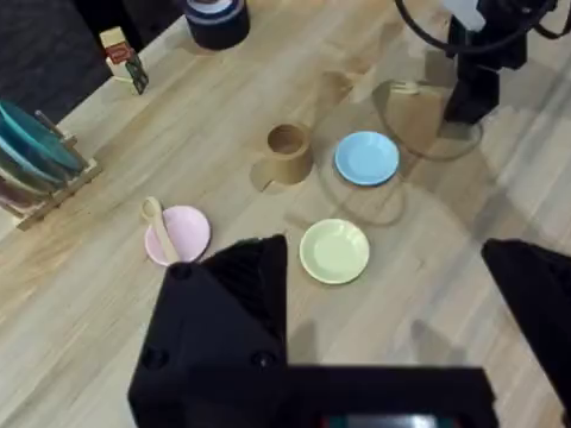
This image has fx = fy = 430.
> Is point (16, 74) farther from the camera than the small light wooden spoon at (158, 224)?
yep
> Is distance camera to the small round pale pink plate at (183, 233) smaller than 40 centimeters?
nope
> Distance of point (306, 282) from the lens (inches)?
about 19.4 inches
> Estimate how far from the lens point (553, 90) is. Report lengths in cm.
about 57.6 centimeters
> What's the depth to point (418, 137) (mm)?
about 564 millimeters
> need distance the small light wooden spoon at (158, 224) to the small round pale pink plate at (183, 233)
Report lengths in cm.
about 3.4 centimeters
